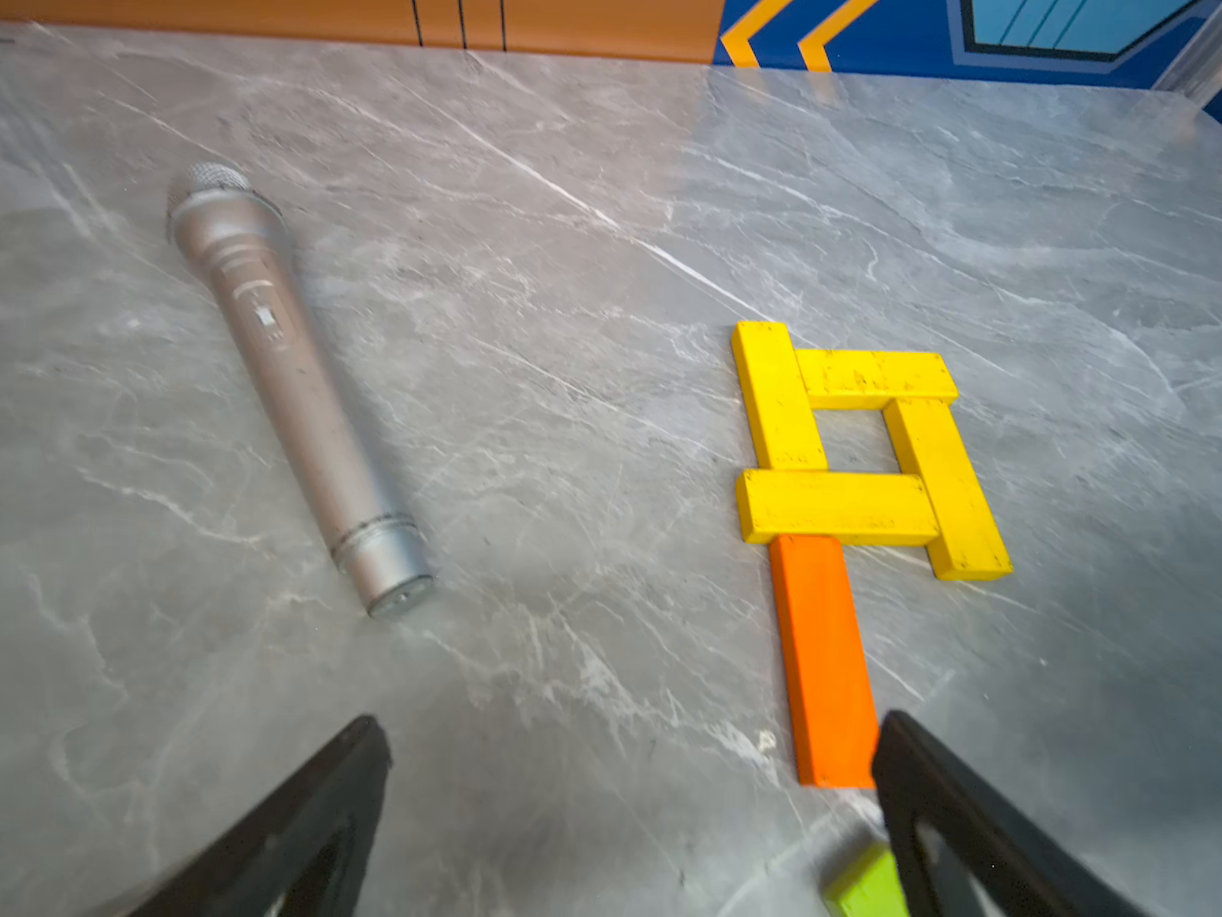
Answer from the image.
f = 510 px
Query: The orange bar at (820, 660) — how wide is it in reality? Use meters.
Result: That'd be about 0.032 m.
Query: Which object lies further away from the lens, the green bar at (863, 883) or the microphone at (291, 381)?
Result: Farther: the microphone
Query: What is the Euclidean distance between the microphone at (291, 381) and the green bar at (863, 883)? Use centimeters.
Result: That's roughly 27.4 cm.
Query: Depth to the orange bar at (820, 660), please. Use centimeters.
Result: Close to 20.4 cm.
